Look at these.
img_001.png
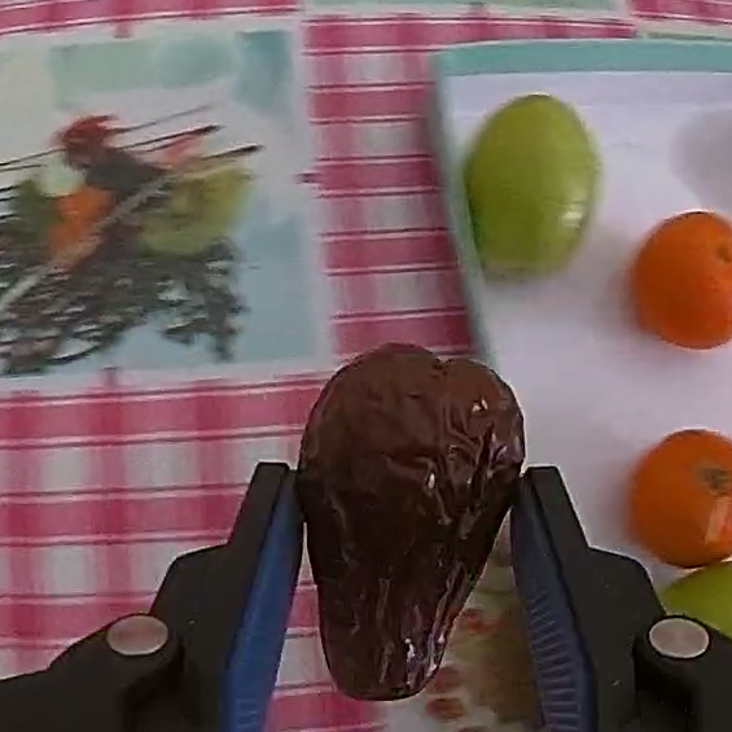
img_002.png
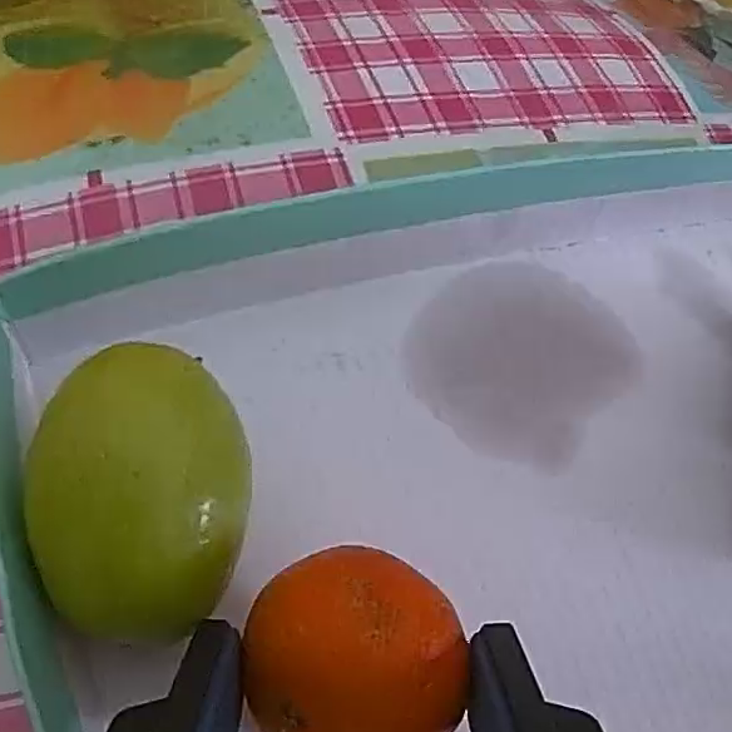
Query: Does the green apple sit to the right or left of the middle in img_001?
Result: right
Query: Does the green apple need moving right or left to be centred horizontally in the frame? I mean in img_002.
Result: right
